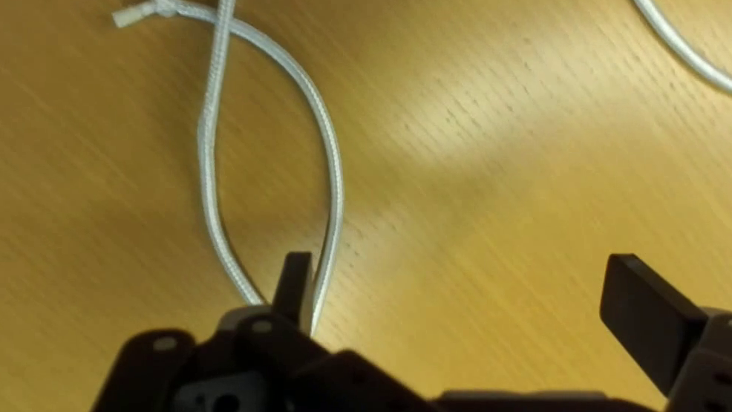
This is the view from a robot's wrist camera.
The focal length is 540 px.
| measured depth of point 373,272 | 0.251 m |
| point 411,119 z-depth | 0.237 m |
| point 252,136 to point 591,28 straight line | 0.154 m |
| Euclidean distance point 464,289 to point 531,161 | 0.067 m |
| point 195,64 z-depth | 0.223 m |
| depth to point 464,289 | 0.258 m |
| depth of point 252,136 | 0.232 m |
